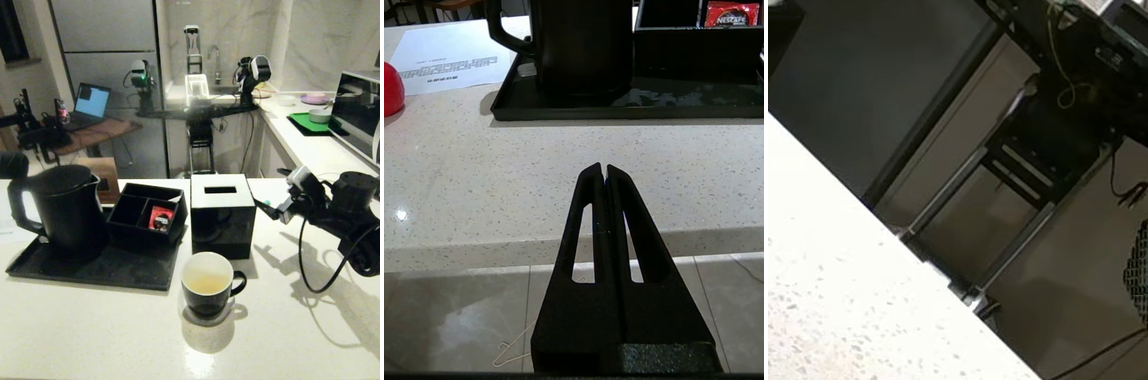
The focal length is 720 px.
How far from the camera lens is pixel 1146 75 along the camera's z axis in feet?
3.435

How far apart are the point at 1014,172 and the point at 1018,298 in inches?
13.92

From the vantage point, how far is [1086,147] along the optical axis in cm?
116.2

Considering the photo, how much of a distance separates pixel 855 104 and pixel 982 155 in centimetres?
48.8

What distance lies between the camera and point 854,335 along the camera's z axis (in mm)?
318

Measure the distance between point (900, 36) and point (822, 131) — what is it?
10.77 inches

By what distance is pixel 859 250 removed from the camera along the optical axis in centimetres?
37.2

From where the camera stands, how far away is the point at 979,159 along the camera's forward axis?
1.137 metres

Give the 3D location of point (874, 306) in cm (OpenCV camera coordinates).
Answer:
(-4.0, 5.5, 34.3)

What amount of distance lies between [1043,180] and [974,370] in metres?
0.838

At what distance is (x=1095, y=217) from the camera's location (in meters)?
1.324

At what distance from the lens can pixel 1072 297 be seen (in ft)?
4.573

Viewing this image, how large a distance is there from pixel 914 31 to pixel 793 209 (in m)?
1.147

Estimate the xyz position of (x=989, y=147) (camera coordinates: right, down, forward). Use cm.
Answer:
(4.2, -6.4, 114.8)

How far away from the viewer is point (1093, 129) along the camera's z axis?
1.162 meters

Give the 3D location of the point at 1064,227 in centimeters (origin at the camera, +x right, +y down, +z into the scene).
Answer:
(18.3, 6.9, 135.9)

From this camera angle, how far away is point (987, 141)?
1142 millimetres
